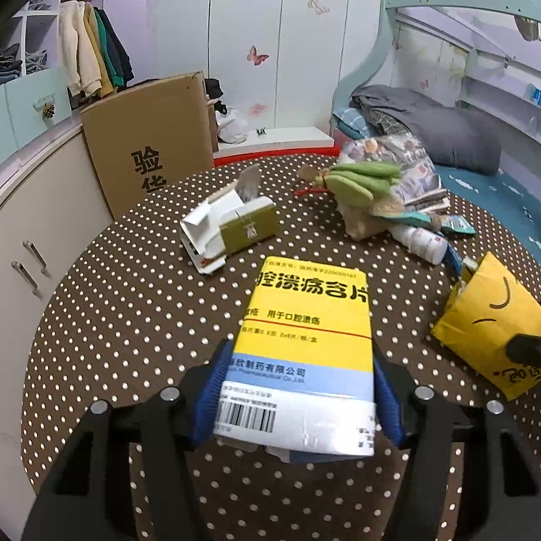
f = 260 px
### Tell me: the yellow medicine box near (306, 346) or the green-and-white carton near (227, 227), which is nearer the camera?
the yellow medicine box

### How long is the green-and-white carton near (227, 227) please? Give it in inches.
about 3.0 inches

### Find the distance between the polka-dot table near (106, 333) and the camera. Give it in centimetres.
about 15.1 centimetres

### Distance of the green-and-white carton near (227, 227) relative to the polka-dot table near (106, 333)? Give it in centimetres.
about 12.6 centimetres

